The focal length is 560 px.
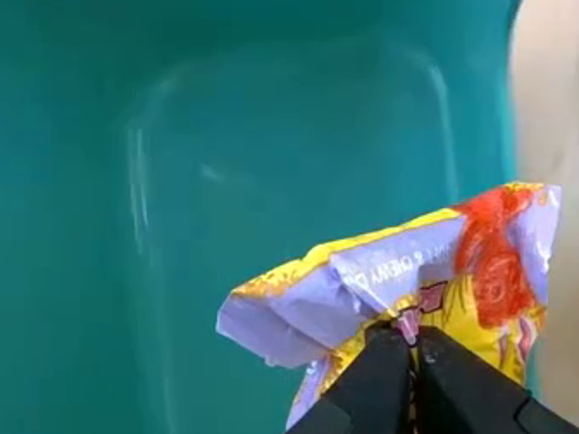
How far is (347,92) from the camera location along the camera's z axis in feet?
0.605

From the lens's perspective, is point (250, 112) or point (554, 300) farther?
point (250, 112)

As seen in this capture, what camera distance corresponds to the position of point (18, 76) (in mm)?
160

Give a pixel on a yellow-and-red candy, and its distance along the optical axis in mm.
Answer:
[397,295], 102 mm

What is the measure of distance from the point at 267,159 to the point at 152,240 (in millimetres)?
50

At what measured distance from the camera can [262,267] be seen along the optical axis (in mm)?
194

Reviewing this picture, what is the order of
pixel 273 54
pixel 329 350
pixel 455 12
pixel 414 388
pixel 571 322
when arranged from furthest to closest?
pixel 273 54
pixel 571 322
pixel 455 12
pixel 329 350
pixel 414 388

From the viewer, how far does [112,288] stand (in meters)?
0.195

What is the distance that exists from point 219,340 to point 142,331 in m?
0.027

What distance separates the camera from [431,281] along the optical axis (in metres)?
0.103

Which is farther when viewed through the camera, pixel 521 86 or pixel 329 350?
pixel 521 86

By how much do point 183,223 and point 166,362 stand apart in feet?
0.164

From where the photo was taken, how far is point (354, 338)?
10.5 cm

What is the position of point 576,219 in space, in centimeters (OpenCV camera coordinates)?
(9.1, 0.1, 16.7)

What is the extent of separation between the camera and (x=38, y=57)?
16.3 centimetres

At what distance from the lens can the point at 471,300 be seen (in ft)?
0.336

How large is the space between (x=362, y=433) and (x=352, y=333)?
43 millimetres

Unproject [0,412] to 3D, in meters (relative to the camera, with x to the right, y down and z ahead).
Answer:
(-0.075, 0.052, 0.153)
